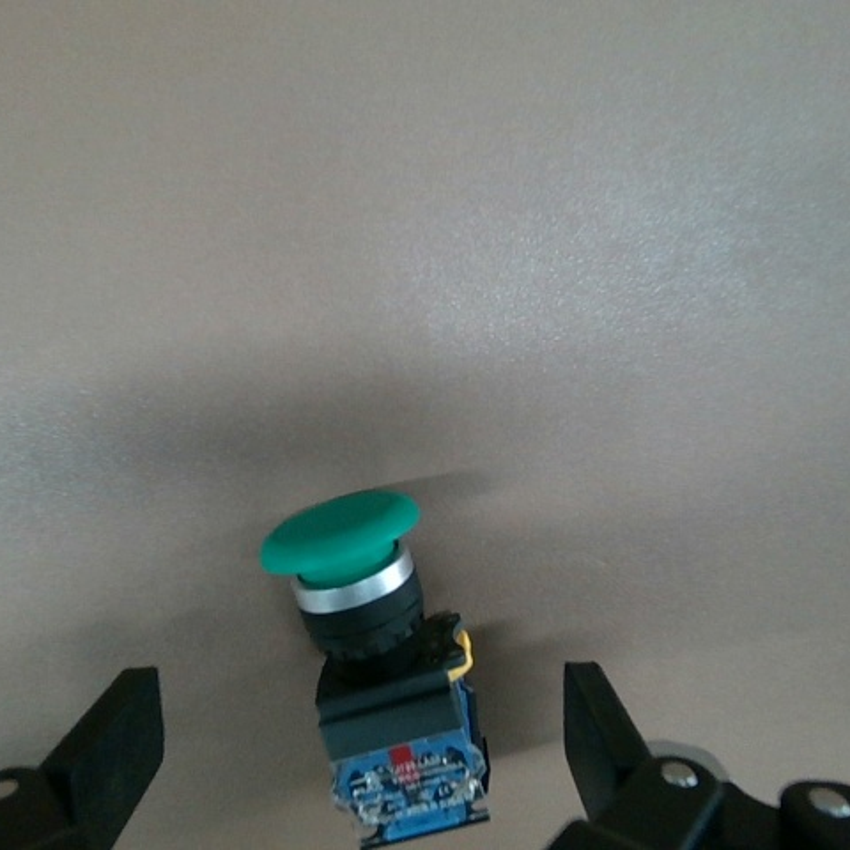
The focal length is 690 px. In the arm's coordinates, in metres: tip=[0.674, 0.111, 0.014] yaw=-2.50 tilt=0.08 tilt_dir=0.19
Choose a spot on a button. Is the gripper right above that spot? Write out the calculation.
Button: pixel (378, 693)
Going straight down, the gripper lands at: (363, 675)
Gap right in the image ≈ 0.003 m
Gap up in the image ≈ -0.004 m
Image right, in the arm's axes = (cos(yaw), sin(yaw)) = (cos(-2.50), sin(-2.50)) = (-0.801, -0.598)
Image up, in the arm's axes = (-sin(yaw), cos(yaw)) = (0.598, -0.801)
Move = gap right * image right + gap up * image up = 0.003 * (-0.801, -0.598) + (-0.004) * (0.598, -0.801) = (-0.005, 0.001) m
Target = tip + move = (0.674, 0.111) + (-0.005, 0.001) = (0.669, 0.112) m
Distance to move = sqrt((-0.005)^2 + 0.001^2) = 0.005 m
Lined up (within 0.02 m)? 0.005 < 0.02, so yes
